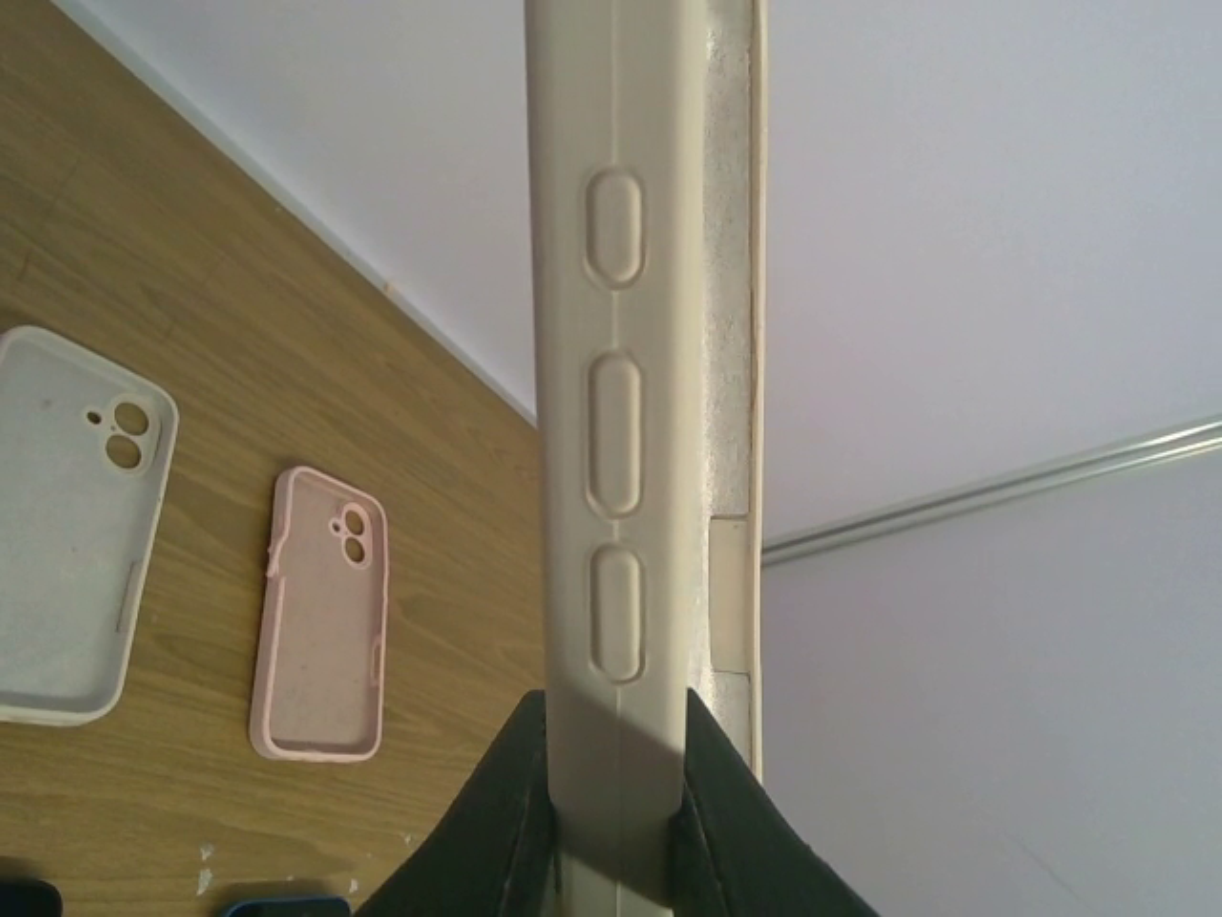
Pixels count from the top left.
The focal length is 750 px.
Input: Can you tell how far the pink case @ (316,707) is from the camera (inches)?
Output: Looks like 14.9 in.
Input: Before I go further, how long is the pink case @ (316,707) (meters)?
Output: Maybe 0.152 m.
